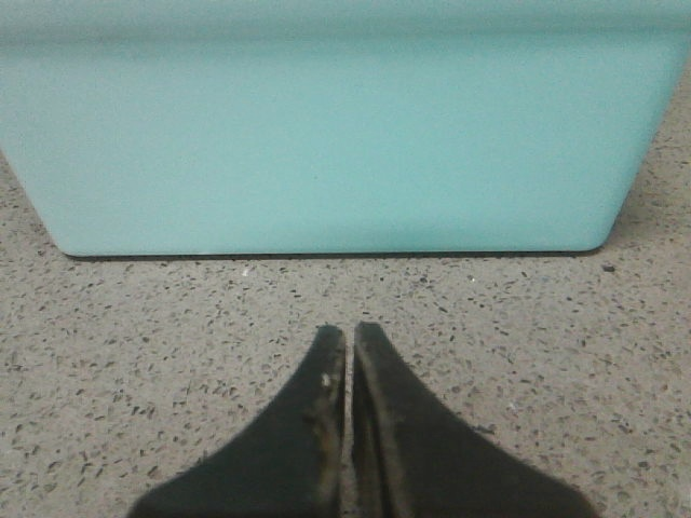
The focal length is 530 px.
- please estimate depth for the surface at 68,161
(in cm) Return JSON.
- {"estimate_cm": 18.4}
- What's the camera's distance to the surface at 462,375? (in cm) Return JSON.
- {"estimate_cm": 16.9}
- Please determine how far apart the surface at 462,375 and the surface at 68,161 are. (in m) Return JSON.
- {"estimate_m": 0.150}
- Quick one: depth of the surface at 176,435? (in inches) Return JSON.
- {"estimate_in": 6.1}
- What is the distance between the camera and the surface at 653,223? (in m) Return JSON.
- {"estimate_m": 0.229}
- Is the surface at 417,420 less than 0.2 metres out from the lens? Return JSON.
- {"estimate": true}
